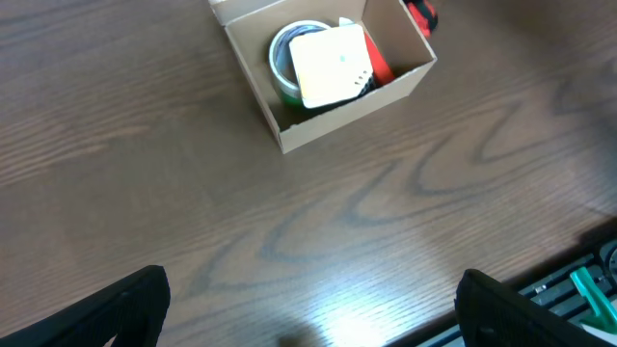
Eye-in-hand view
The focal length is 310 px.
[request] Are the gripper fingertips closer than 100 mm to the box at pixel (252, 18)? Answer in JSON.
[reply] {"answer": false}
